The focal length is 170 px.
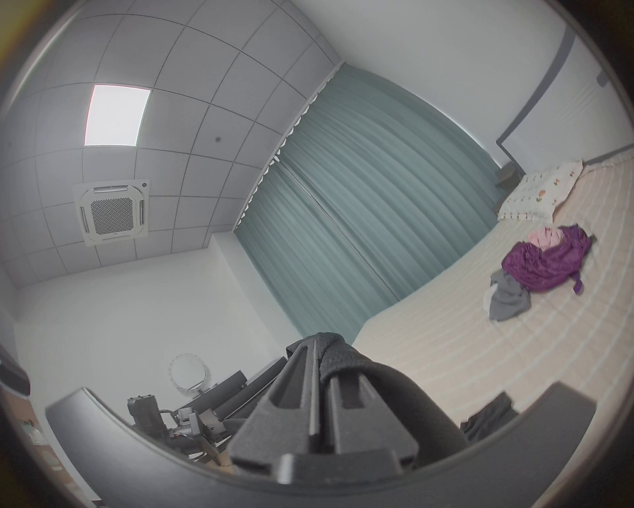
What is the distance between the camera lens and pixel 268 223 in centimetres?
262.1

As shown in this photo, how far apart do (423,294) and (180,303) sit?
3035mm

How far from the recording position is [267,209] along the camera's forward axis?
259.5 cm

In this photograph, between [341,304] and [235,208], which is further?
[235,208]

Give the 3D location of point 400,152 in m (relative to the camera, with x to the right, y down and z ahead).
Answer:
(0.857, -1.036, 1.492)

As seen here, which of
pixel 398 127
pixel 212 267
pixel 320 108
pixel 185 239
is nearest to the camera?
pixel 398 127

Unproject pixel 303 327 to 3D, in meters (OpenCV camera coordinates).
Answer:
(-0.210, 1.160, 2.601)

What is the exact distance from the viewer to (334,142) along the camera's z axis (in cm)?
183.0

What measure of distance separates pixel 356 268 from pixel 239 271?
6.255ft

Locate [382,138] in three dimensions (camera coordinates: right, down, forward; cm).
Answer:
(70.9, -123.7, 154.3)

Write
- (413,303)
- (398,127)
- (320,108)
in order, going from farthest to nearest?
(320,108)
(398,127)
(413,303)

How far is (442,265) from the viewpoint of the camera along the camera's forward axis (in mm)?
1469

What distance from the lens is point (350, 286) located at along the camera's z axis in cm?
205.8

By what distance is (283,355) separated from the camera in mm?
2269

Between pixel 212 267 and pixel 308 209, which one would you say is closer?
pixel 308 209

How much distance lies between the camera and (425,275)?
5.169 ft

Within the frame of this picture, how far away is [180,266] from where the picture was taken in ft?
7.94

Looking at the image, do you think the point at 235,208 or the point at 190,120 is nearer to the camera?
the point at 190,120

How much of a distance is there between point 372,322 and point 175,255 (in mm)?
3191

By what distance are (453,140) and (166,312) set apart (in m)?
4.04

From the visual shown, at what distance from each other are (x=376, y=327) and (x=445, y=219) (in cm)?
120.7

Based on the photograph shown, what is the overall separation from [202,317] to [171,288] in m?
0.67

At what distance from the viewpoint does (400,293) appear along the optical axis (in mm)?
1746
